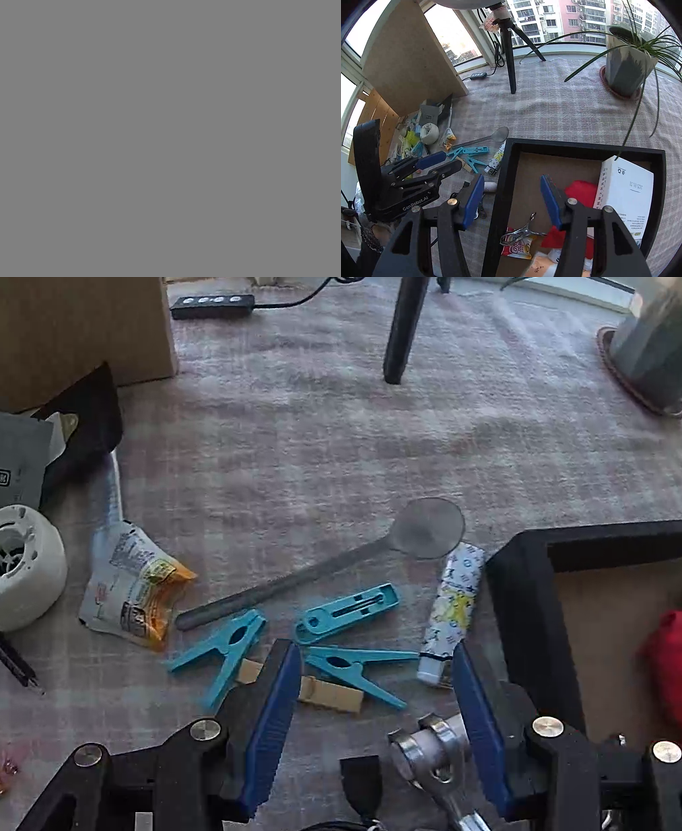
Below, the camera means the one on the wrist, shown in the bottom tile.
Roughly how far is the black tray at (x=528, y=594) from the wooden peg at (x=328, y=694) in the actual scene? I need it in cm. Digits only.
10.6
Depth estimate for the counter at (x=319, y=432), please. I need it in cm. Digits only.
25.0
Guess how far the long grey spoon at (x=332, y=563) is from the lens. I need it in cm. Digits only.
21.9
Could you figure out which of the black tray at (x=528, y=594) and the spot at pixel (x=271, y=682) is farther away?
black tray at (x=528, y=594)
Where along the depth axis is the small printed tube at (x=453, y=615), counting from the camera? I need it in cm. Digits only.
20.7
